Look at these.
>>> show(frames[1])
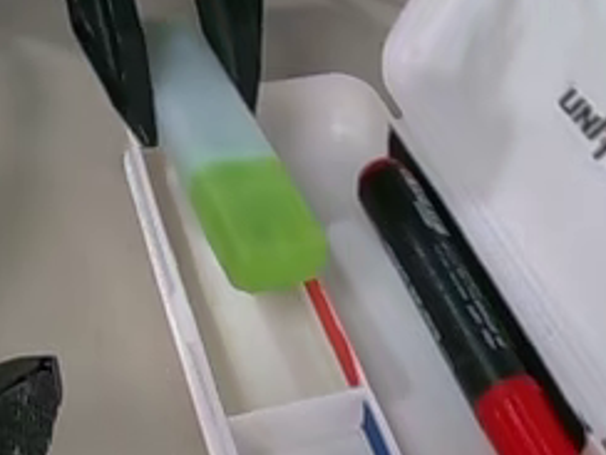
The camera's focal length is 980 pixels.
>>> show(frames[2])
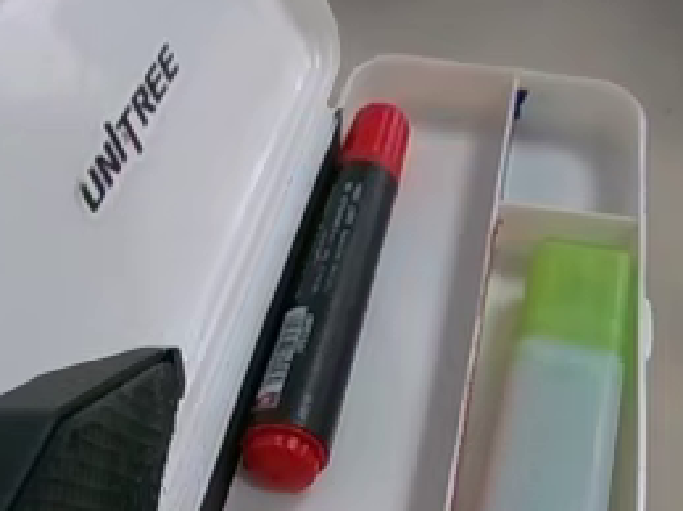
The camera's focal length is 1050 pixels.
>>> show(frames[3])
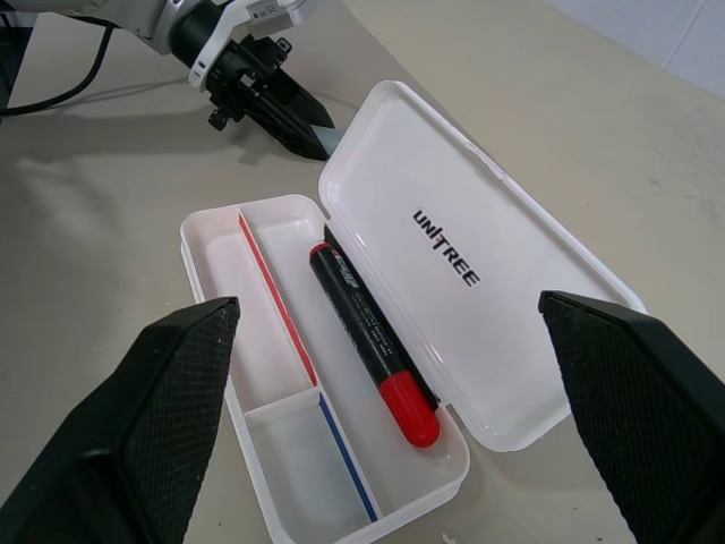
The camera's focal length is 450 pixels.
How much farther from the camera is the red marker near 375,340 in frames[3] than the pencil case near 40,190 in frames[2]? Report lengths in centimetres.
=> 3.7 centimetres.
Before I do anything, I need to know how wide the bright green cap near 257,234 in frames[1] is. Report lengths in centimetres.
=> Approximately 2.7 centimetres.
